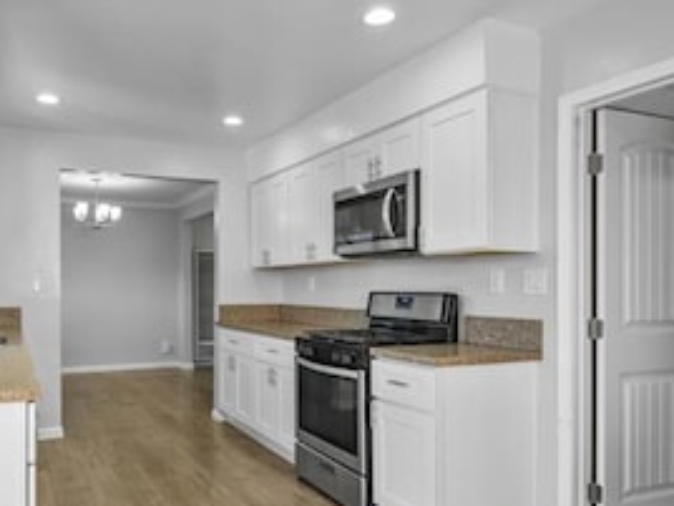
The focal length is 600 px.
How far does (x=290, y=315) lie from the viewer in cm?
548

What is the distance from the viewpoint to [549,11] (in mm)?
2950

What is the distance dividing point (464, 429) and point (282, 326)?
106 inches

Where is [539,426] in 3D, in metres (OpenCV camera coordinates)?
(0.95, 0.86, 3.07)

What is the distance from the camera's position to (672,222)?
3.20 metres

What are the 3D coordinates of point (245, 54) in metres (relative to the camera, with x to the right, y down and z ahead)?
(-0.54, -1.09, 3.30)

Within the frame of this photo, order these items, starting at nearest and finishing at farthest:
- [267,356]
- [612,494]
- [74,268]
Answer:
[612,494] < [267,356] < [74,268]

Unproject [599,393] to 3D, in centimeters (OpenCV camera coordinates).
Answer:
(117, 66, 294)

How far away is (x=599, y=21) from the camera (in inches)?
115

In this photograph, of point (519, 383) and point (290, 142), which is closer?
point (519, 383)

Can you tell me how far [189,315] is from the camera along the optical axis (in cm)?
861

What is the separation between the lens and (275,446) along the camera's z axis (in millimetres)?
4342

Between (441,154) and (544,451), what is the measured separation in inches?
61.9

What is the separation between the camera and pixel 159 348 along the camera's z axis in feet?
28.2

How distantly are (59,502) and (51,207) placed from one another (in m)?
2.38

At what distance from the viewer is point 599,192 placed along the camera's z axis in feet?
9.82

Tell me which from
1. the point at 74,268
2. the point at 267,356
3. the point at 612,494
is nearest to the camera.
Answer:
the point at 612,494

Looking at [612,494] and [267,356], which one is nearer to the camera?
[612,494]

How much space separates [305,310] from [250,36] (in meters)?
2.69

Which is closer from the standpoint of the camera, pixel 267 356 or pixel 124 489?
pixel 124 489

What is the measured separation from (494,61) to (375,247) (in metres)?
1.20

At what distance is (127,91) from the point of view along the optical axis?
3.79 meters

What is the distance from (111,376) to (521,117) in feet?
21.3
